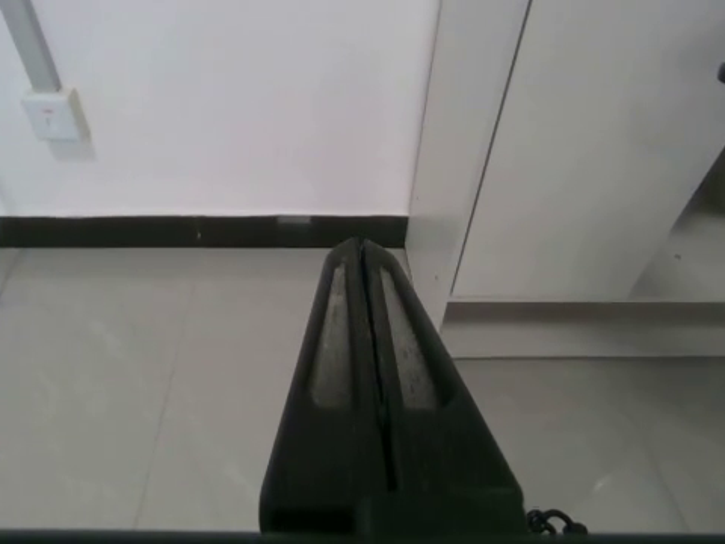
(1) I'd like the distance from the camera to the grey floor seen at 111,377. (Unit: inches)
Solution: 26.1
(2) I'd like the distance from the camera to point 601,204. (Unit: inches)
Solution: 22.2
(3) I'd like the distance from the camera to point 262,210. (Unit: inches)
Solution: 32.1
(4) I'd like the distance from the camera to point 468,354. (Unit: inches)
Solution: 29.2
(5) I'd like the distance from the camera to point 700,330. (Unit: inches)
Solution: 32.4
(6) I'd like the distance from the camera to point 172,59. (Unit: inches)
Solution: 25.4
